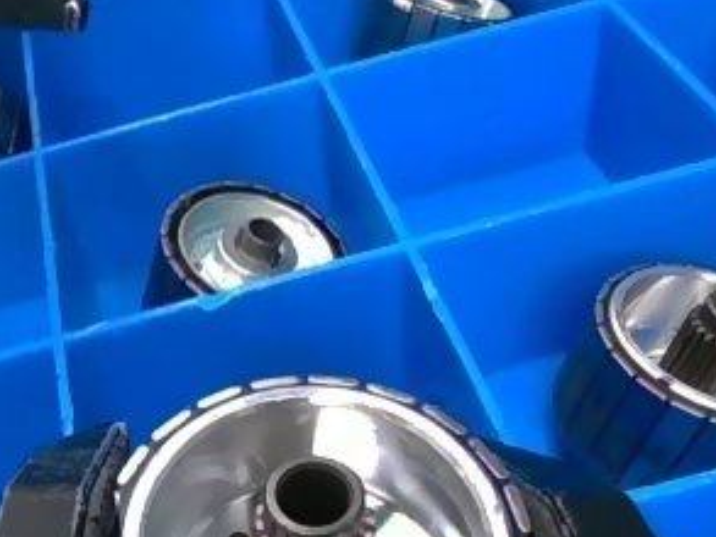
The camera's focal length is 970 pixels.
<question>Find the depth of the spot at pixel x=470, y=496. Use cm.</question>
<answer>8.5 cm</answer>
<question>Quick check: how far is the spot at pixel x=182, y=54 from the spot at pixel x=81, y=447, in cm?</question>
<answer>13.9 cm</answer>
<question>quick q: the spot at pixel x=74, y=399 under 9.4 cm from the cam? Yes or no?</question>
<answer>No</answer>
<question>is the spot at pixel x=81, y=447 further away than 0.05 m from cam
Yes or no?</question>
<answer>Yes</answer>
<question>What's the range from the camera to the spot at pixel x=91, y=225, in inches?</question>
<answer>6.9 in</answer>
